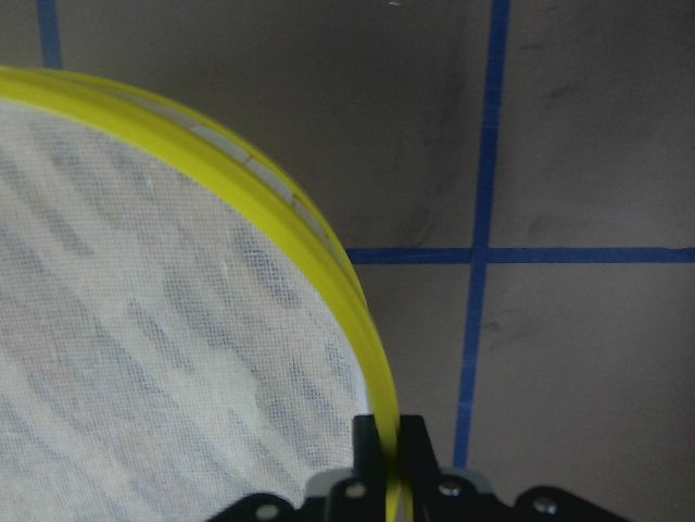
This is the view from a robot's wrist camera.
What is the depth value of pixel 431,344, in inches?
12.8 in.
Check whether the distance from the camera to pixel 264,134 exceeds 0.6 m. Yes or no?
No.
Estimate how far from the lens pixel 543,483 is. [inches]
14.0 in.
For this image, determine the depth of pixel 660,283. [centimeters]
31.9 cm.
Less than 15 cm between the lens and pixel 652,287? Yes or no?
No.
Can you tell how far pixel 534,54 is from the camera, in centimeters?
28.0 cm.
